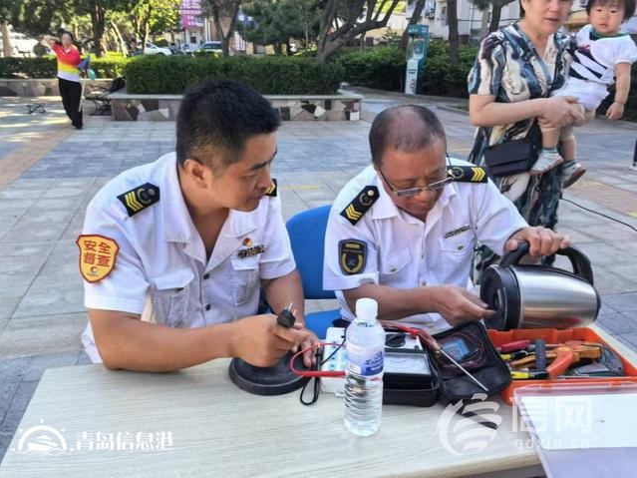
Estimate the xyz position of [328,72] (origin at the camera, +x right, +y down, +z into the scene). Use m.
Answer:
(0.20, -3.28, 10.45)

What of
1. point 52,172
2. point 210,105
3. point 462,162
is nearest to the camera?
point 210,105

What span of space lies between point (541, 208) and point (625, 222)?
2943 millimetres

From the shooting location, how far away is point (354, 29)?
12.7m

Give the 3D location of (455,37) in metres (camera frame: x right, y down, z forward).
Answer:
(3.97, -5.85, 15.42)

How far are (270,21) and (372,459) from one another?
23.0 m

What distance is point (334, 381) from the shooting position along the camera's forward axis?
4.01 ft

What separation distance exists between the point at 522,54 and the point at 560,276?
1.19m

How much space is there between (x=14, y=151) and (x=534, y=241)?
763 centimetres

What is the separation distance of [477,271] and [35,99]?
539 inches

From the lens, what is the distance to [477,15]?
30994mm

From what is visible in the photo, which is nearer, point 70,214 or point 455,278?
point 455,278

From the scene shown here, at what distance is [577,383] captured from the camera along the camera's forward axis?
3.88 ft

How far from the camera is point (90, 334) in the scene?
1571mm

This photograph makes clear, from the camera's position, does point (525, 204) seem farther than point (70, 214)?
No

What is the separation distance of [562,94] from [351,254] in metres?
1.31

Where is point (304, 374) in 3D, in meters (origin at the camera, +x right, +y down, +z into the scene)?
(-0.03, 0.32, 1.25)

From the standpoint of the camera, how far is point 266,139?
1.35 metres

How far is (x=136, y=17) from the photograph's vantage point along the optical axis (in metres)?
24.4

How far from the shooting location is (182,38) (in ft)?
156

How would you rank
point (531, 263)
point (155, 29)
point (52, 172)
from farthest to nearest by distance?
point (155, 29), point (52, 172), point (531, 263)

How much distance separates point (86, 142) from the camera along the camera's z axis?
8043 millimetres

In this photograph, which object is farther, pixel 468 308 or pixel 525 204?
pixel 525 204
